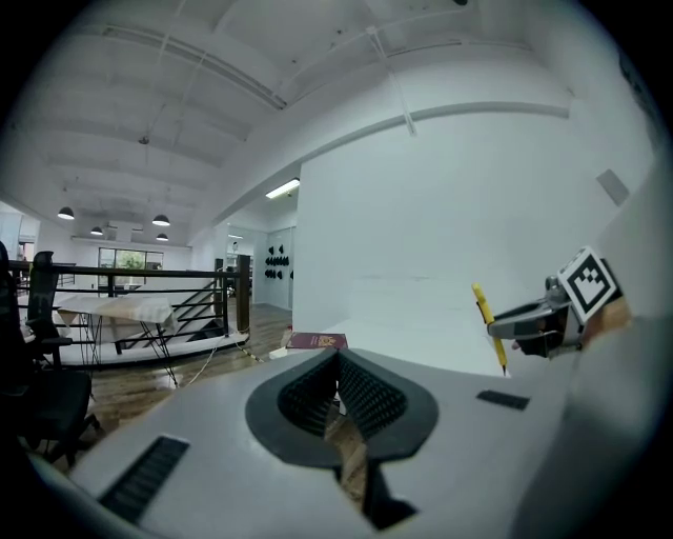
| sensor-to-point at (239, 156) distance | 244.2 centimeters. |
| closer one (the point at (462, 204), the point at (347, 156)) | The point at (462, 204). |
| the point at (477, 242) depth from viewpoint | 65.8 centimeters. |
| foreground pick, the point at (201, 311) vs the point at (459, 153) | The point at (459, 153). |
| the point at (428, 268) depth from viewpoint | 79.8 centimeters. |
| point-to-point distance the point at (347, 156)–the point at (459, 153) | 80.4 centimeters. |
